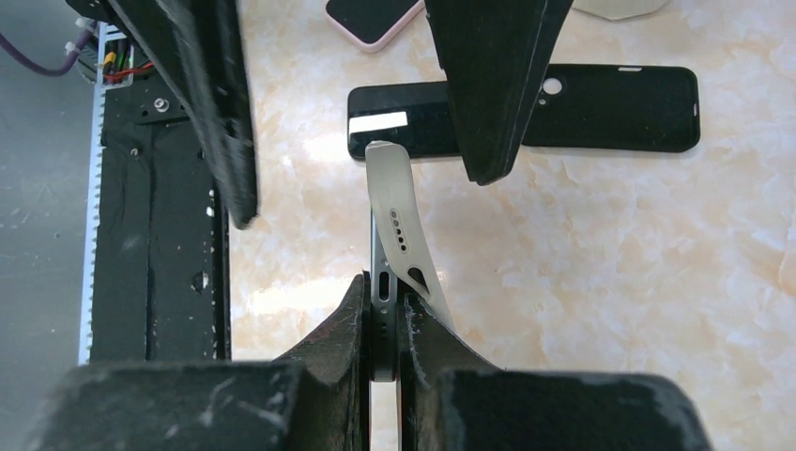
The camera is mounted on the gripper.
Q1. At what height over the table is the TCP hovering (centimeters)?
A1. 19.8 centimetres

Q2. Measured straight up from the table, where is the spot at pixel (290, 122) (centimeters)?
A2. 0.0 centimetres

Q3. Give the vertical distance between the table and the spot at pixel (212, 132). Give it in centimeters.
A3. 28.3 centimetres

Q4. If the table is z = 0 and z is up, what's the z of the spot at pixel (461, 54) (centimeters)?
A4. 24.5 centimetres

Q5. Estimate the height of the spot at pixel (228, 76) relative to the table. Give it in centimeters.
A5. 28.8 centimetres

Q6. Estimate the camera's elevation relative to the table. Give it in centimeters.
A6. 34.6 centimetres

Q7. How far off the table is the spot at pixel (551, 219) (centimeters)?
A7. 0.0 centimetres

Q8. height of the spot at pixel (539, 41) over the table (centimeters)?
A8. 26.0 centimetres

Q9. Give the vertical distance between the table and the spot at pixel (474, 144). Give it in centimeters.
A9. 23.6 centimetres

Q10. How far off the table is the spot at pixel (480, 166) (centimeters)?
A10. 23.5 centimetres

